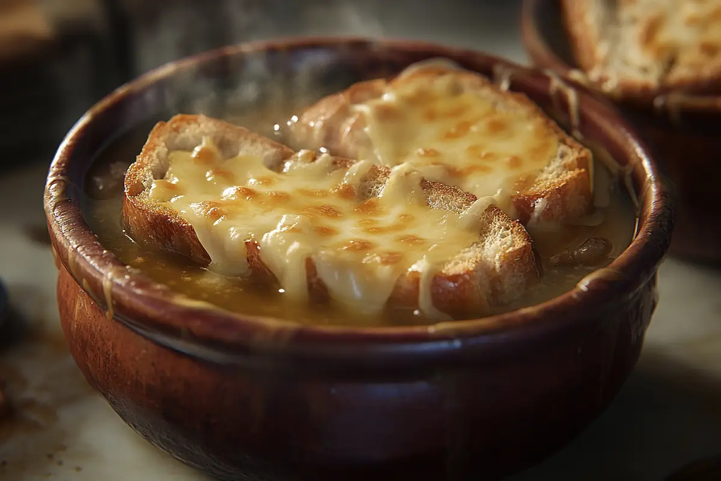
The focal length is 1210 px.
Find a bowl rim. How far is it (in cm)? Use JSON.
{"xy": [342, 340], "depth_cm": 22.3}
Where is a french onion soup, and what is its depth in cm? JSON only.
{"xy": [366, 203], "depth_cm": 27.0}
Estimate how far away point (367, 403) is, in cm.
23.0
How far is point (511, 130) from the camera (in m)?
0.305
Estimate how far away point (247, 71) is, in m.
0.336
